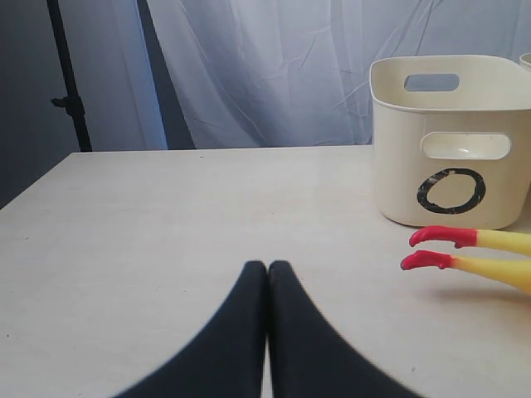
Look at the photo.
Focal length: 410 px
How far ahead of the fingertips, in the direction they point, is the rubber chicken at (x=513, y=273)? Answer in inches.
7.8 in
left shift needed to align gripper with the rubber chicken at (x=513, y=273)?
no
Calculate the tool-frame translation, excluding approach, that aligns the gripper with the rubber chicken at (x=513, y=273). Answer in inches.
right: 8.2 in, down: 4.9 in
